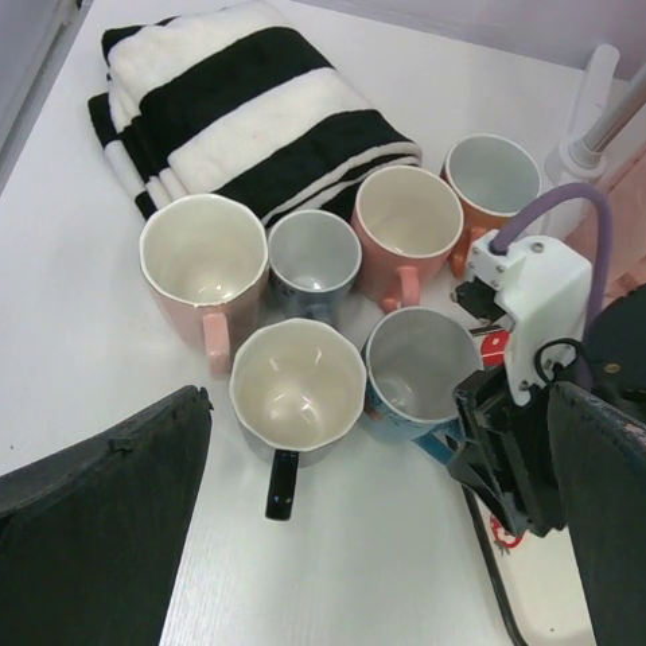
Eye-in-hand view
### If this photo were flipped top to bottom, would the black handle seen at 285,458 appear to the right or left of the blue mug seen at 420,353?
Left

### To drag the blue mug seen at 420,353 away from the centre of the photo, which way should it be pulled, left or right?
Right

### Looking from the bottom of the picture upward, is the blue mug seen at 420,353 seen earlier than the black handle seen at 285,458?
No

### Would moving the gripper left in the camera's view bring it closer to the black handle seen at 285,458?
Yes

